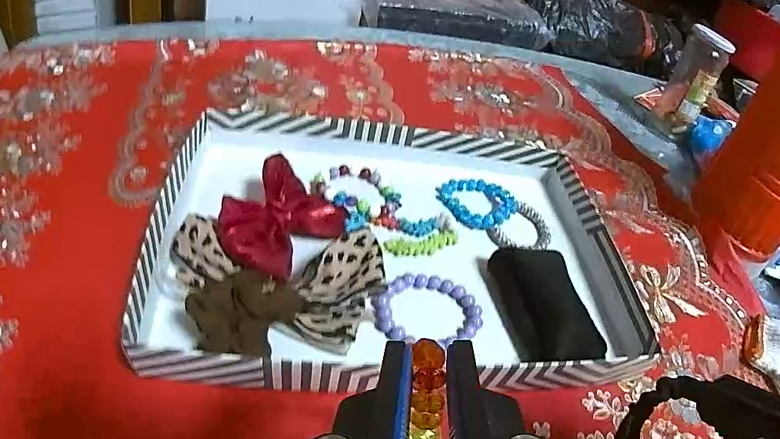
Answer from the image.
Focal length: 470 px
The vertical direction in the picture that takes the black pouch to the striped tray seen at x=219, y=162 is up.
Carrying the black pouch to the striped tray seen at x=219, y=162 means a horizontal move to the left in the frame.
